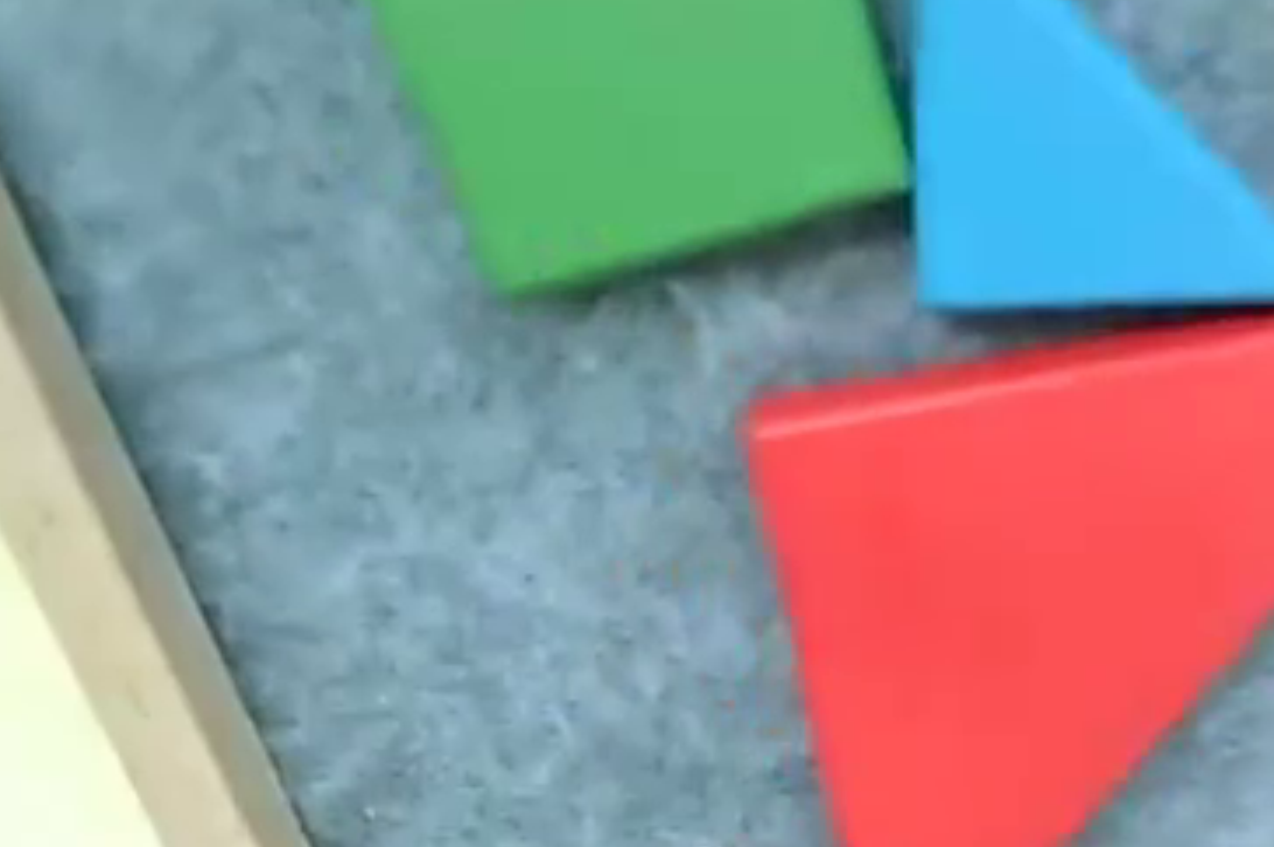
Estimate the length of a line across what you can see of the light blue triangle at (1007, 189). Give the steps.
Real span ≈ 2.2 cm
Opposite edges: (918, 277), (1134, 67)
Apparent span = √((1134 − 918)² + (277 − 67)²) = 301 px
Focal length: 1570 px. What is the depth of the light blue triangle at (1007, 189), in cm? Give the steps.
Depth = focal length × real span ÷ apparent span = 1570 × 2.2 ÷ 301 = 11.5 cm
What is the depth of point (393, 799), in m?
0.16
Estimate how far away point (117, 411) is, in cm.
14.2
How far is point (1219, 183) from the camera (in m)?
0.12
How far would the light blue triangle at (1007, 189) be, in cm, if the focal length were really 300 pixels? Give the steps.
Depth = focal length × real span ÷ apparent span = 300 × 2.2 ÷ 301 = 2.2 cm
